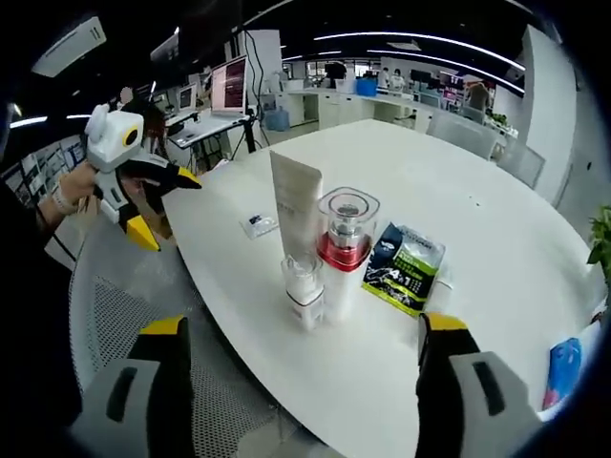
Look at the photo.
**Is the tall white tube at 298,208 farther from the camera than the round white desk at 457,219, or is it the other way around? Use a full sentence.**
Given the tall white tube at 298,208 and the round white desk at 457,219, the farther one from the lens is the round white desk.

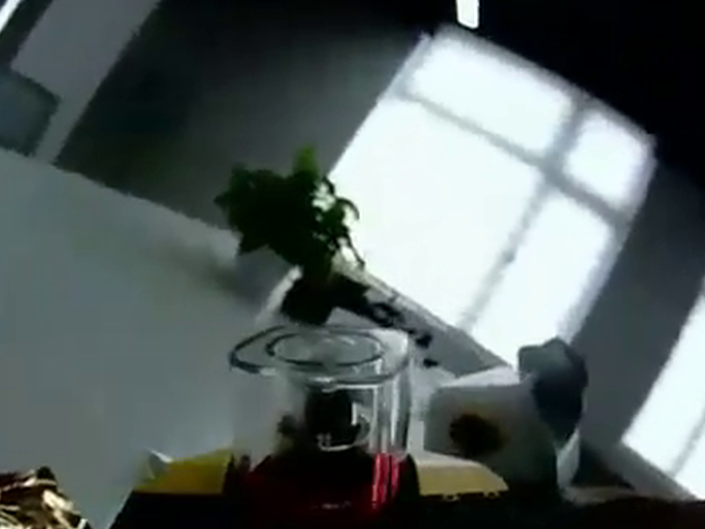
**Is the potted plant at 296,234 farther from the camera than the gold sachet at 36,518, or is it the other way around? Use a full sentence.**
Given the potted plant at 296,234 and the gold sachet at 36,518, the farther one from the lens is the potted plant.

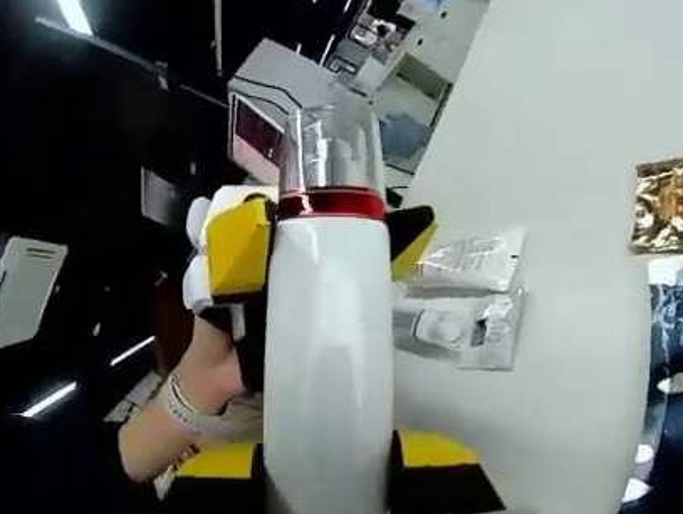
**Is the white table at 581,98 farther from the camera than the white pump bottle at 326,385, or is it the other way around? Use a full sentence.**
Given the white table at 581,98 and the white pump bottle at 326,385, the farther one from the lens is the white table.

